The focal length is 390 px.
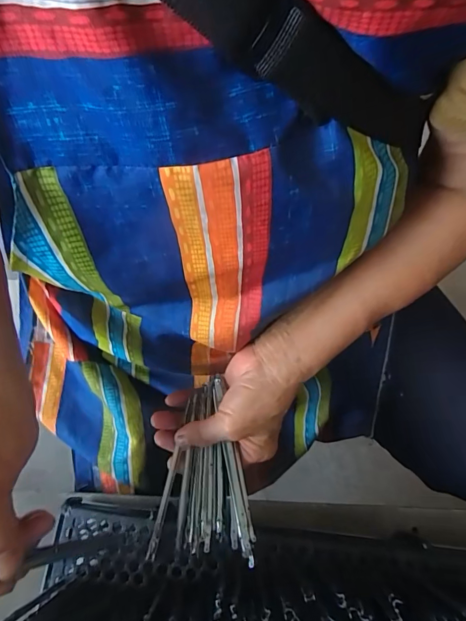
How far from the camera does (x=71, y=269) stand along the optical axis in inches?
8.74

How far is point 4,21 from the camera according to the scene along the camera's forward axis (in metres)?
0.142

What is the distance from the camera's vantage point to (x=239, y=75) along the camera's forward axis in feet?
0.548

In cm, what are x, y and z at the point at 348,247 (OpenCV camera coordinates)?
(7.4, -4.0, 25.1)

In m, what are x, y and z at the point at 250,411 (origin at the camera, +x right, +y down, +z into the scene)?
(0.013, 0.078, 0.295)

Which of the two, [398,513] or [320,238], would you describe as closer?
[320,238]

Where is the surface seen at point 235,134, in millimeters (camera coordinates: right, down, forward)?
(1, -78, 175)

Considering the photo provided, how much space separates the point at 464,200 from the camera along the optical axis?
29.0cm

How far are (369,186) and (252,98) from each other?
3.27 inches

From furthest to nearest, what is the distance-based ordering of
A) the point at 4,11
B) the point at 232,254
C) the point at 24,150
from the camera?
the point at 232,254 → the point at 24,150 → the point at 4,11

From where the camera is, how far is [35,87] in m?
0.155

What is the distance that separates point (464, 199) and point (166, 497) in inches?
12.94

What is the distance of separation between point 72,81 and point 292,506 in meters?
0.391

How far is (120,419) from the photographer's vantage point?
396 millimetres

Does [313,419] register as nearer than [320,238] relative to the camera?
No

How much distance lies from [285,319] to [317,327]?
0.095ft

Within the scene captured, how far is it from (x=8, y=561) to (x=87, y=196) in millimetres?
205

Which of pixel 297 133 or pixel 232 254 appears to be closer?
pixel 297 133

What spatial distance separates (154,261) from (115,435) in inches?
9.97

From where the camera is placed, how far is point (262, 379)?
298 millimetres

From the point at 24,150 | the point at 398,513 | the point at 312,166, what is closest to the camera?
the point at 24,150

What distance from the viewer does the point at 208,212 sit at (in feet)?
0.651

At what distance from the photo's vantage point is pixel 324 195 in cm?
20.9
